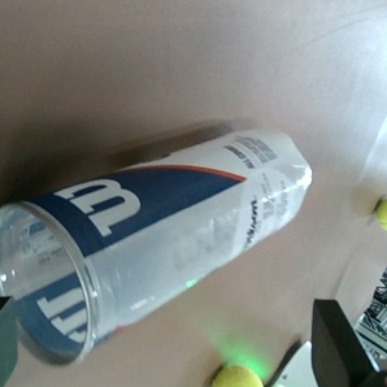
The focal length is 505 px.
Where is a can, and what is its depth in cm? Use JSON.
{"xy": [166, 233], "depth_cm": 23.7}
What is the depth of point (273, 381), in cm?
88.3
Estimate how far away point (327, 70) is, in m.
0.485
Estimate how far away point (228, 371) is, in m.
0.612
